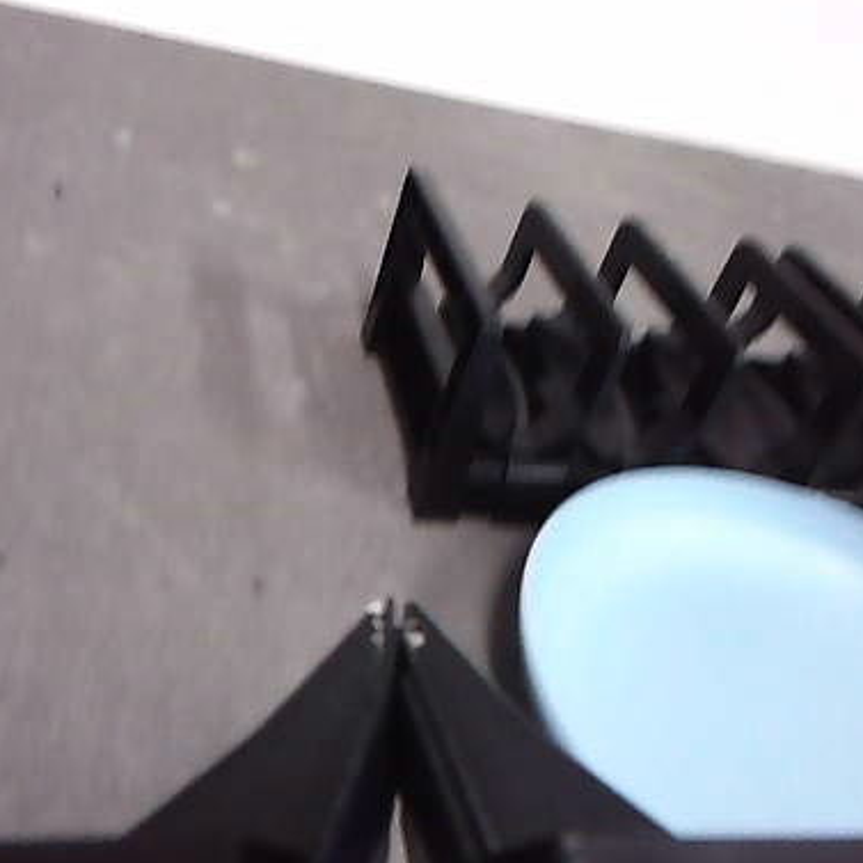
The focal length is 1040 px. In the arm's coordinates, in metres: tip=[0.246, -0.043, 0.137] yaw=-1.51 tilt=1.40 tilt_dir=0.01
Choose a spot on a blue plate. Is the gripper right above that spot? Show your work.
Blue plate: at (790, 669)
Going straight down, the gripper lands: below the picture
Error right in the picture ≈ 0.170 m
Error up in the picture ≈ 0.162 m
Picture right, in the arm's axes = (cos(yaw), sin(yaw)) = (cos(-1.51), sin(-1.51)) = (0.061, -0.998)
Picture up, in the arm's axes = (-sin(yaw), cos(yaw)) = (0.998, 0.061)
Move = error right × picture right + error up × picture up = 0.170 × (0.061, -0.998) + 0.162 × (0.998, 0.061) = (0.172, -0.160) m
Goal = tip + move = (0.246, -0.043) + (0.172, -0.160) = (0.418, -0.203) m
Length of the move = √(0.172² + (-0.160)²) = 0.235 m
Lined up (within 0.02 m)? 0.235 ≥ 0.02, so no
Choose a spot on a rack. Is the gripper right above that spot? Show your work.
Rack: at (676, 360)
Going straight down, the gripper lands: below the picture
Error right in the picture ≈ 0.142 m
Error up in the picture ≈ 0.291 m
Picture right, in the arm's axes = (cos(yaw), sin(yaw)) = (cos(-1.51), sin(-1.51)) = (0.061, -0.998)
Picture up, in the arm's axes = (-sin(yaw), cos(yaw)) = (0.998, 0.061)
Move = error right × picture right + error up × picture up = 0.142 × (0.061, -0.998) + 0.291 × (0.998, 0.061) = (0.299, -0.124) m
Goal = tip + move = (0.246, -0.043) + (0.299, -0.124) = (0.545, -0.167) m
Length of the move = √(0.299² + (-0.124)²) = 0.324 m
Lined up (within 0.02 m)? 0.324 ≥ 0.02, so no
